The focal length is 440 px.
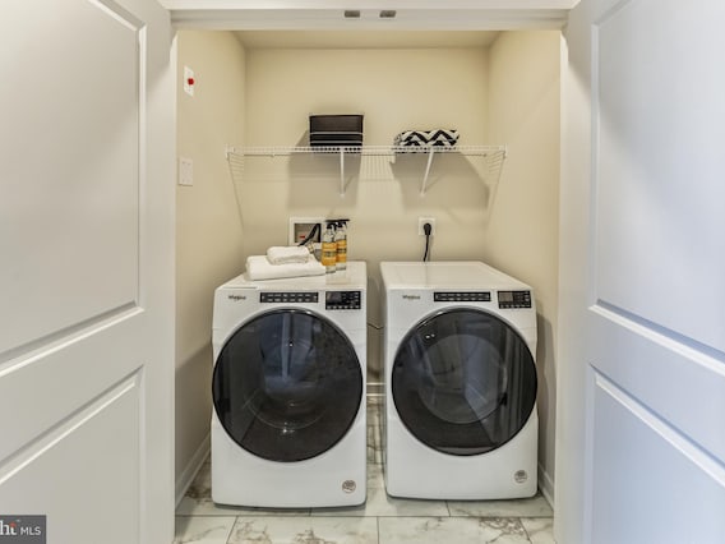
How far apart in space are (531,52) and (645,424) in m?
1.78

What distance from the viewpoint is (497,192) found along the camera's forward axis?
259 centimetres

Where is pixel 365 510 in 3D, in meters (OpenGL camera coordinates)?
(0.01, -0.98, -1.81)

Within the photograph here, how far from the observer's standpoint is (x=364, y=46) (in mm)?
2683

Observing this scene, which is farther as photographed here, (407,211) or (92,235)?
(407,211)

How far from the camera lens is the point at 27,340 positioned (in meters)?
0.81

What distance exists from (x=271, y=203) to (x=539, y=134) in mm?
1594

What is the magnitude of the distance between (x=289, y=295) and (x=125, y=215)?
2.38 ft

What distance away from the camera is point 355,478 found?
177 cm

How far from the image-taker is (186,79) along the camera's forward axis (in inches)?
75.1

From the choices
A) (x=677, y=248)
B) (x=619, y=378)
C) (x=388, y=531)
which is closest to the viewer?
(x=677, y=248)

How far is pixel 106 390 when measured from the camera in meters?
1.06

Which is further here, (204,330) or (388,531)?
(204,330)

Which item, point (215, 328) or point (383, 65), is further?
point (383, 65)

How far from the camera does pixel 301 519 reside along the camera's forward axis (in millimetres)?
1772

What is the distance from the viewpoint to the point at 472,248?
2.79m

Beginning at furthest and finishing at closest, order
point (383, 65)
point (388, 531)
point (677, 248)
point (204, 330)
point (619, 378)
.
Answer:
point (383, 65), point (204, 330), point (388, 531), point (619, 378), point (677, 248)

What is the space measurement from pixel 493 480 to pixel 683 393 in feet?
3.83

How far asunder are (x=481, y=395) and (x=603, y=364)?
70cm

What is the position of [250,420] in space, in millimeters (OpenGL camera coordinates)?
(-438, -583, -1725)

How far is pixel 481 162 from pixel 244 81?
1.55 m

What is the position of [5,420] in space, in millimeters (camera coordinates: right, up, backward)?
(-613, -255, -758)

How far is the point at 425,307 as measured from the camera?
175cm
